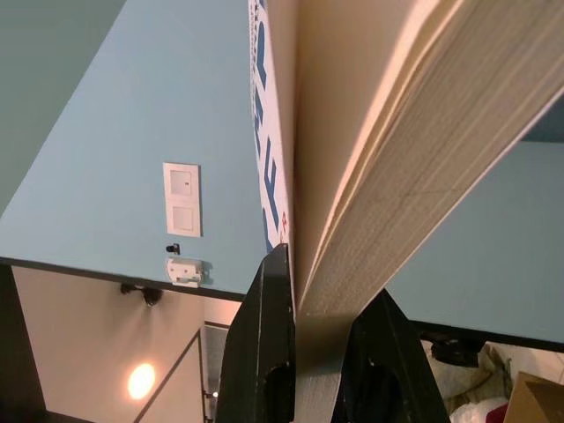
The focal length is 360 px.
### Which has the lower depth value, the point at (274,314) or the point at (123,244)? Return JSON.
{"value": "point at (274,314)"}

### Given the wall switch at (183,199) and the point at (380,270), return the one closer to the camera. Return JSON.
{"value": "point at (380,270)"}

### does the point at (399,171) exceed 80 mm in distance from the camera
Return JSON.
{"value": false}

### Find the distance between the point at (157,170) and the camera. (in mm) Return JSON.
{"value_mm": 759}

